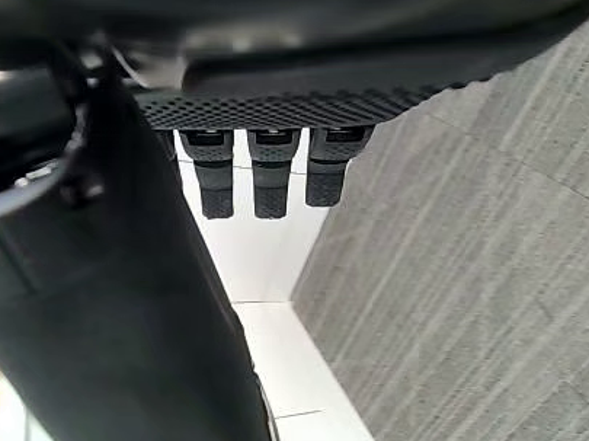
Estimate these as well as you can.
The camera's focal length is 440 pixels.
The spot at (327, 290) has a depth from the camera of 44 inches.
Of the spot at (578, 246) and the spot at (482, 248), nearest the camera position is the spot at (578, 246).
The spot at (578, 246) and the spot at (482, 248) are 6 inches apart.
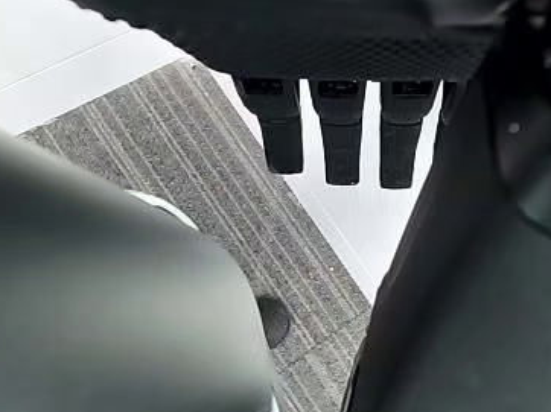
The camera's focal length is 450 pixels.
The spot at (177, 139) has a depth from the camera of 26 inches.
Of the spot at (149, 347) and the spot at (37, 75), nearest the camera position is the spot at (149, 347).
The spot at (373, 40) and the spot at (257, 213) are 22 inches apart.
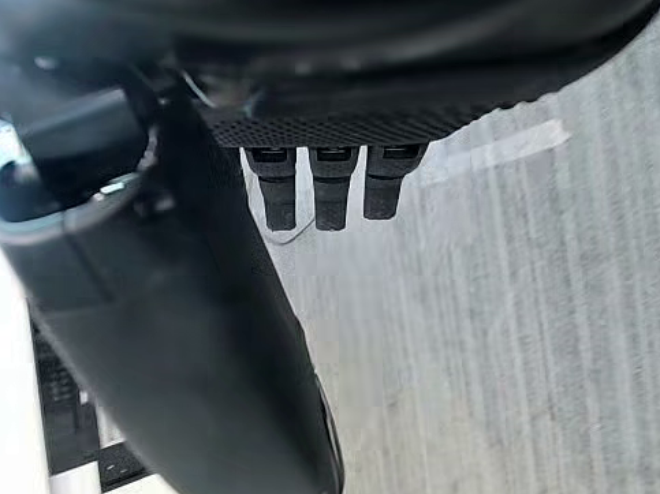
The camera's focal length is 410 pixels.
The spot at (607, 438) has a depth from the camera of 26 inches.
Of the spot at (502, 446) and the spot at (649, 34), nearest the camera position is the spot at (649, 34).
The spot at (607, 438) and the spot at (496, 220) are 15 inches apart.
